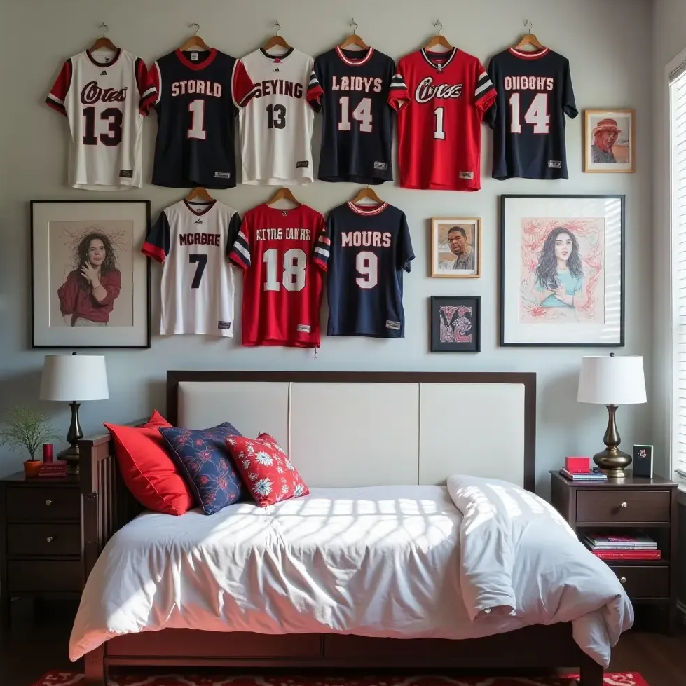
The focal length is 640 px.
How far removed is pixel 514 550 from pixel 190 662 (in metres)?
1.23

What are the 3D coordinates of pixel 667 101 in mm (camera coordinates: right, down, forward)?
(1568, -1164, 3098)

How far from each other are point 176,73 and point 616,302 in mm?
2527

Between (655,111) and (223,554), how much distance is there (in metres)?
2.94

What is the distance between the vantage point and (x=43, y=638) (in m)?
2.72

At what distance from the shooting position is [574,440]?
10.7ft

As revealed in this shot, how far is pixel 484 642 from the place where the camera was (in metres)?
2.29

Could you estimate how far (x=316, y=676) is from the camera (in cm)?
238

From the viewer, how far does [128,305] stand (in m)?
3.30

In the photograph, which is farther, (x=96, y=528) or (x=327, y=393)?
(x=327, y=393)

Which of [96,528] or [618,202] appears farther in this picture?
[618,202]

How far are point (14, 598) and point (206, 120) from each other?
8.29 feet

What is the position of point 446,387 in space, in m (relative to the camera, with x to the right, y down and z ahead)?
(0.51, 0.22, 3.18)

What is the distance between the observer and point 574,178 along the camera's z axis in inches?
129

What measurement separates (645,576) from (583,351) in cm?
110

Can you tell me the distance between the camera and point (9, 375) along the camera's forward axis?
130 inches

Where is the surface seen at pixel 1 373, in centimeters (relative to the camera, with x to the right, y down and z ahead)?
(-176, 16, 331)

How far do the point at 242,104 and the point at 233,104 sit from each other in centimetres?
4

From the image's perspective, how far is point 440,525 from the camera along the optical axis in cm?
239

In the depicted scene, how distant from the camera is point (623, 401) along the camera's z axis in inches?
114

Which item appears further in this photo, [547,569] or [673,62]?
[673,62]
